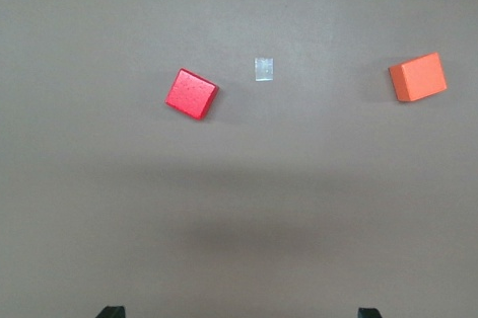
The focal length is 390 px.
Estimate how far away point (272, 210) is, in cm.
56.9
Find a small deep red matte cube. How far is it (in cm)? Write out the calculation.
Position in the image: (191, 95)
Edge pixels: (173, 85), (210, 104)
Apparent size = √((210 - 173)² + (104 - 85)²) = 42 px
Actual size ≈ 5.1 cm
Depth = focal length · actual size / apparent size = 390 · 5.1 / 42 = 47.4 cm
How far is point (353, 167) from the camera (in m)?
0.563
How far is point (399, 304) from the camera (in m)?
0.598
